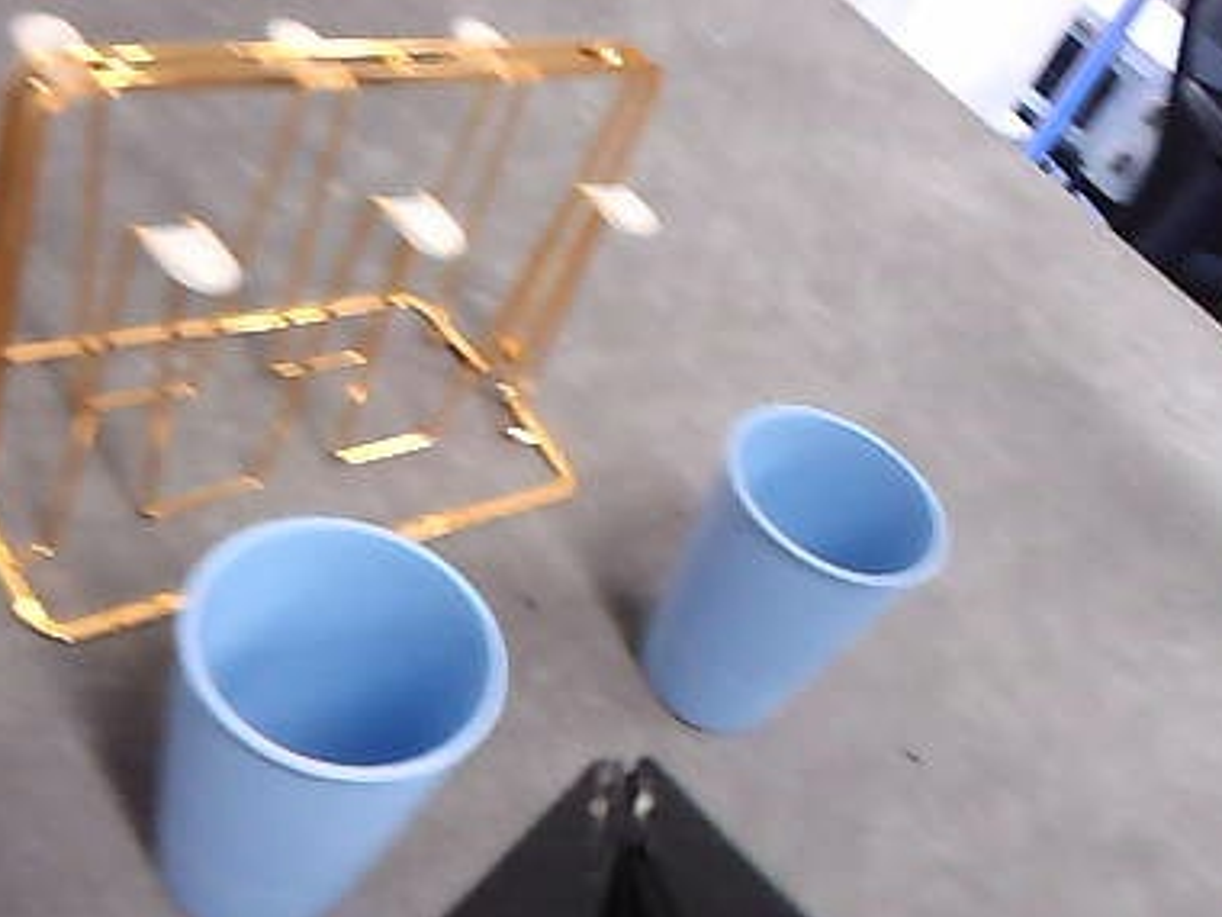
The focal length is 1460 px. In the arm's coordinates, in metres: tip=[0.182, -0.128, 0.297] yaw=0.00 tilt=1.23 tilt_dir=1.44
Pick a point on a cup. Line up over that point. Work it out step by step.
Cup: at (336, 680)
Where the gripper would land: below the picture
Error right in the picture ≈ -0.005 m
Error up in the picture ≈ 0.205 m
Picture right, in the arm's axes = (cos(yaw), sin(yaw)) = (cos(0.00), sin(0.00)) = (1.000, 0.000)
Picture up, in the arm's axes = (-sin(yaw), cos(yaw)) = (0.000, 1.000)
Move = error right × picture right + error up × picture up = -0.005 × (1.000, 0.000) + 0.205 × (0.000, 1.000) = (-0.005, 0.205) m
New position = tip + move = (0.182, -0.128) + (-0.005, 0.205) = (0.177, 0.077) m
Distance to move = √((-0.005)² + 0.205²) = 0.205 m
Lined up to begin with (within 0.02 m)? 0.205 ≥ 0.02, so no
